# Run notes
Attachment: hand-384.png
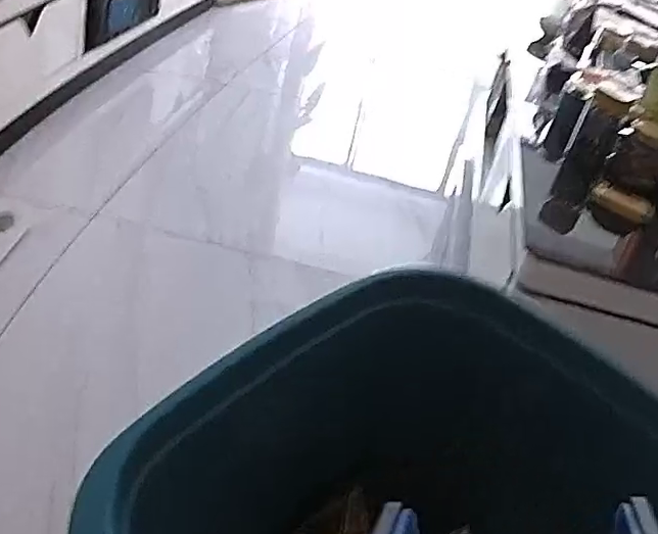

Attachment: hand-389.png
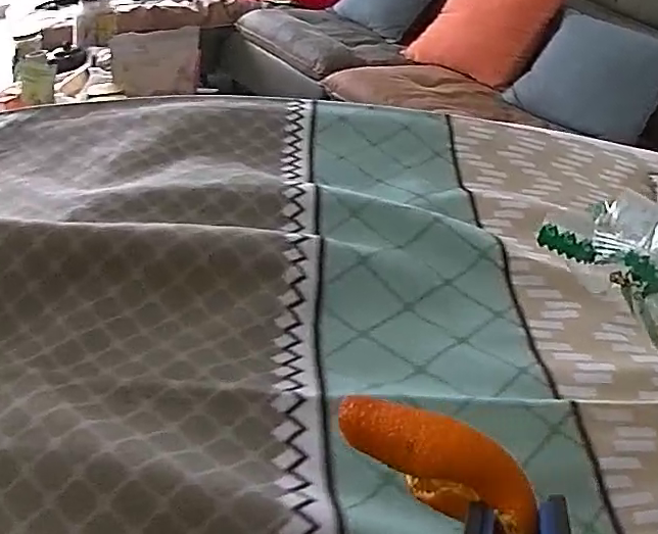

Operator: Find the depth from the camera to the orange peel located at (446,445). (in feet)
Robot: 0.4
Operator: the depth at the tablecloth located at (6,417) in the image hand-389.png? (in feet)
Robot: 0.6
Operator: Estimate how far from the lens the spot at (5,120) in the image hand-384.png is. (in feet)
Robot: 4.9
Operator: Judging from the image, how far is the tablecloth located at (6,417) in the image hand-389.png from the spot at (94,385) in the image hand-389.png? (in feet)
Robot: 0.1
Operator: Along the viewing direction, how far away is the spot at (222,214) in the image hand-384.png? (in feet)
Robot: 4.7
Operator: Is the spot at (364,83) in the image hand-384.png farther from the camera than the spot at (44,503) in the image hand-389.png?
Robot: yes
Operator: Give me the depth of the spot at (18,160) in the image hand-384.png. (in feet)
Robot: 4.9
